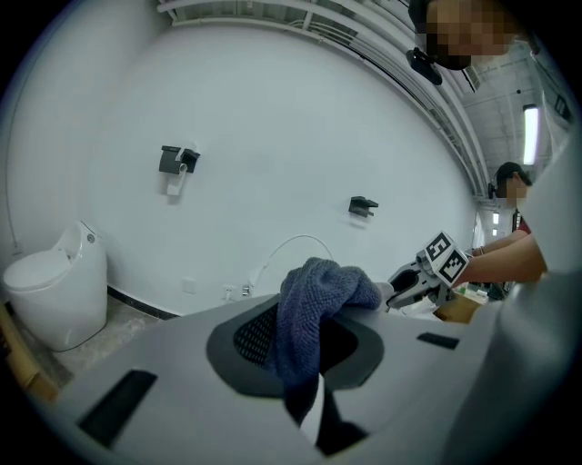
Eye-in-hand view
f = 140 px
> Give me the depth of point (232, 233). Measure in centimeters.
Close to 71.1 cm.
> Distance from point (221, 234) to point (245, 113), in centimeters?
Looks like 71.4 cm.
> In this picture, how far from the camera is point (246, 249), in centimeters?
Depth: 73.9 cm.
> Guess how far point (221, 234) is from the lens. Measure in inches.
About 27.5 in.
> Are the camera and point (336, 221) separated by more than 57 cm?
yes
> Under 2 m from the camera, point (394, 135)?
yes
